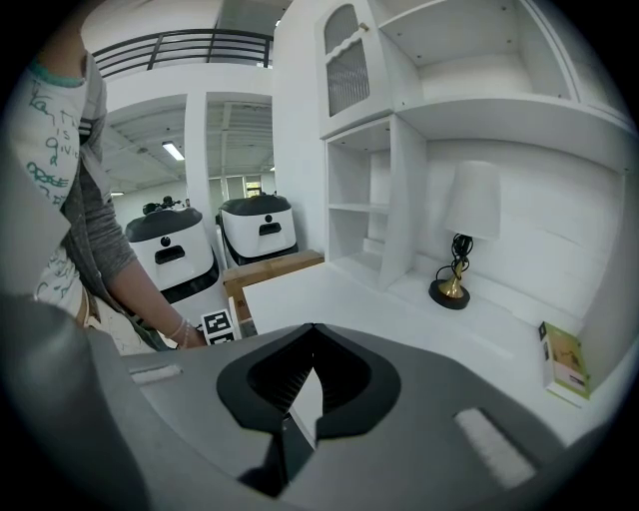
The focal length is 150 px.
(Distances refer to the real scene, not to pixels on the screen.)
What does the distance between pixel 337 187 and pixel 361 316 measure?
464mm

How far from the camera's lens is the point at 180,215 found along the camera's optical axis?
25.91 inches

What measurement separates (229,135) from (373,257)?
351.7 centimetres

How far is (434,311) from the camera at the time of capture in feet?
1.091

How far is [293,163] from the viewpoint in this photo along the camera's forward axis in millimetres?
1197

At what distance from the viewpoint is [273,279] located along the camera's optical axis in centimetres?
54.7

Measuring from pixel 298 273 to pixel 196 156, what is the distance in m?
1.645

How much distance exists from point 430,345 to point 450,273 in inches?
11.59

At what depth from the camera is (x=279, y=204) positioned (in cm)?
106.9

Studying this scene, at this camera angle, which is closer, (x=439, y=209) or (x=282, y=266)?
(x=439, y=209)

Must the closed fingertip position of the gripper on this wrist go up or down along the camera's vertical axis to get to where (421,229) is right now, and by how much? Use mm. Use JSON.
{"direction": "up", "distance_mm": 136}

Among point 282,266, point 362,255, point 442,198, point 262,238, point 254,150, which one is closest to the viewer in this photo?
point 442,198

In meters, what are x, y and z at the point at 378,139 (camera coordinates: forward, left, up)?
(0.412, -0.205, 0.373)

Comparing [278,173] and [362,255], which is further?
[278,173]

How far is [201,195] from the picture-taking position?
1270mm

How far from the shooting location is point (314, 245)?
118.9 cm

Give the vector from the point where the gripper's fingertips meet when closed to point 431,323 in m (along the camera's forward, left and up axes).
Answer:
(0.200, -0.297, -0.131)

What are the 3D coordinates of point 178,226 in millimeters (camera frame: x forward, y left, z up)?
(640, 752, 137)

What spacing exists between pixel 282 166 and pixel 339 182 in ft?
3.685

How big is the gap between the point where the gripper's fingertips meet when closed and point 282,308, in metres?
0.330

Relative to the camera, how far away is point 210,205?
53.49 inches

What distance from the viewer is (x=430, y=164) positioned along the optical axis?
0.409 metres

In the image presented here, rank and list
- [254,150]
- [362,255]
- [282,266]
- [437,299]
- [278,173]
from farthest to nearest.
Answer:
[254,150] → [278,173] → [282,266] → [362,255] → [437,299]

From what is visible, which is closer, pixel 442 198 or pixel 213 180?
pixel 442 198

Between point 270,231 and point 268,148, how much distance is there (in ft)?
11.758

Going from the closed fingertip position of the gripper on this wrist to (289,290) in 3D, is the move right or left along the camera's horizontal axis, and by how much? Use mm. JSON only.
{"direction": "left", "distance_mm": 86}

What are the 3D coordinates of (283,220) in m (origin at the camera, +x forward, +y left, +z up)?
(1.095, 0.254, 0.233)
